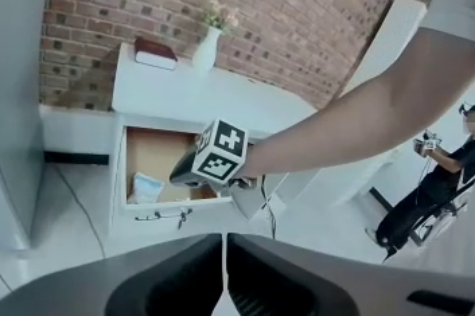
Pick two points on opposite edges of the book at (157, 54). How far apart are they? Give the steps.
Real span ≈ 19.0 cm
Opposite edges: (133, 47), (176, 61)
Apparent span = √((176 - 133)² + (61 - 47)²) = 45 px
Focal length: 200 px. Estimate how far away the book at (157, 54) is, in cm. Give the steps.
Distance from the camera = focal length × real span / apparent span = 200 × 19.0 / 45 = 84.4 cm
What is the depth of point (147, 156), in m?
0.733
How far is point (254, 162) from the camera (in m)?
0.356
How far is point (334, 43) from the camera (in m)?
1.599
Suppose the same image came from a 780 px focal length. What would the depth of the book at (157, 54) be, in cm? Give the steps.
Distance from the camera = focal length × real span / apparent span = 780 × 19.0 / 45 = 329.3 cm
